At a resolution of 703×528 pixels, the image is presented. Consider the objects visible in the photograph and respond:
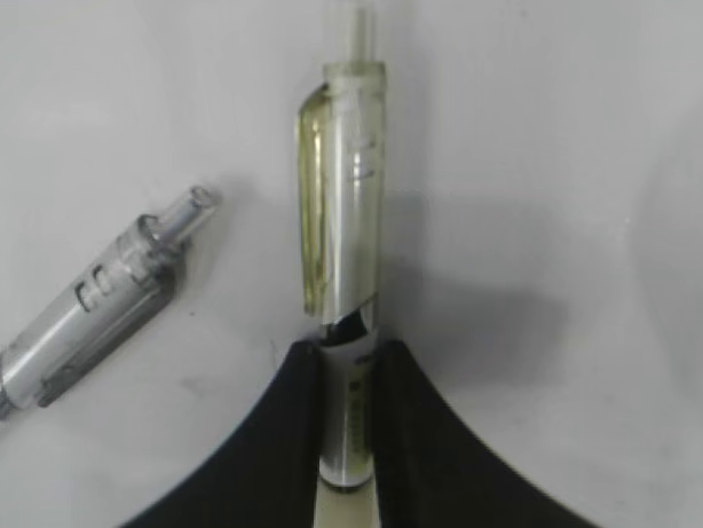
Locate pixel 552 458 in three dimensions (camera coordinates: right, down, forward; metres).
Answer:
(0.045, 0.043, 0.128)

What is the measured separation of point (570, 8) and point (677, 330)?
0.067 metres

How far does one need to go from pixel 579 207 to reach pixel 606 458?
0.192ft

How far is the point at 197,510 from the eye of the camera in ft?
0.216

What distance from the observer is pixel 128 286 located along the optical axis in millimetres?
105

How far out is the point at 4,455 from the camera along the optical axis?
0.129 metres

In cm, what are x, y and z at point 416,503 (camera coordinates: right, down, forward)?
(0.8, 2.8, 6.7)

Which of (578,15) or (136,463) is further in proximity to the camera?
(136,463)

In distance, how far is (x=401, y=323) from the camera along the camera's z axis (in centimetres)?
11.6

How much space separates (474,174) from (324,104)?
0.105 feet

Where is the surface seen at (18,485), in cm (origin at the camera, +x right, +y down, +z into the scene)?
(-7.7, 5.1, 13.2)

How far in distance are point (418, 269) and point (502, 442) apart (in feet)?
0.148

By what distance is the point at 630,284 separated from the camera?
113mm

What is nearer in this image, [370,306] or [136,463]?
[370,306]

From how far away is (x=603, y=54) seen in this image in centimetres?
9.9

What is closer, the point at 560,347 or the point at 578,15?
the point at 578,15

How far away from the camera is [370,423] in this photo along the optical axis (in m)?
0.114

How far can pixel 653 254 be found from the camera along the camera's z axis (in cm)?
11.1

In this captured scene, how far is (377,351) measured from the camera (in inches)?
4.43

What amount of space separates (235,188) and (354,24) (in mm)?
37

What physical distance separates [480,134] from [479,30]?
0.059ft
